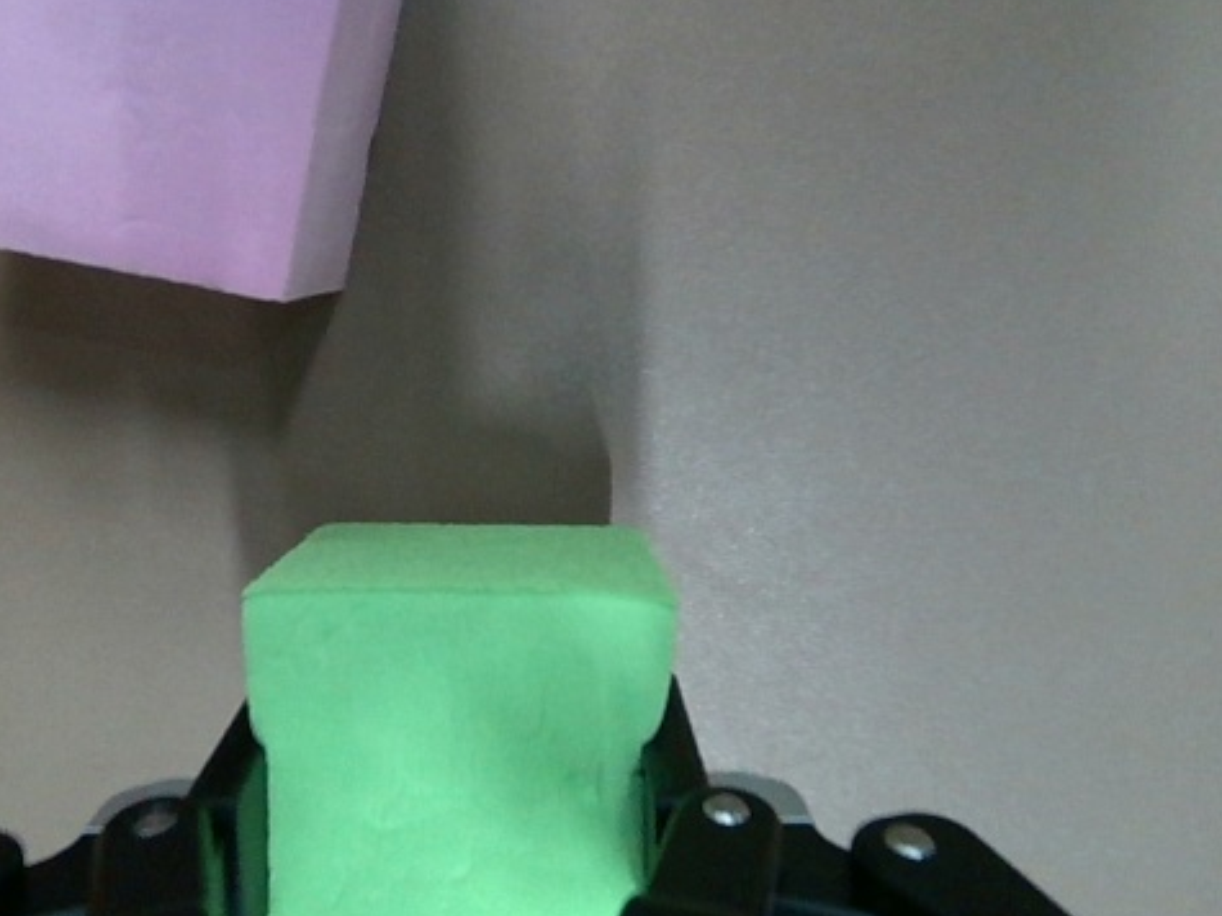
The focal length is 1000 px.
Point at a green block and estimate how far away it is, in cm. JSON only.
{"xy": [461, 683], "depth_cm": 13.1}
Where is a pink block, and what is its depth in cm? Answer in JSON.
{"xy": [147, 21], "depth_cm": 13.6}
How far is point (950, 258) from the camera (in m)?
0.205
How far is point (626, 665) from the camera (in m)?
0.132
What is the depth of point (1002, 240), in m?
0.205
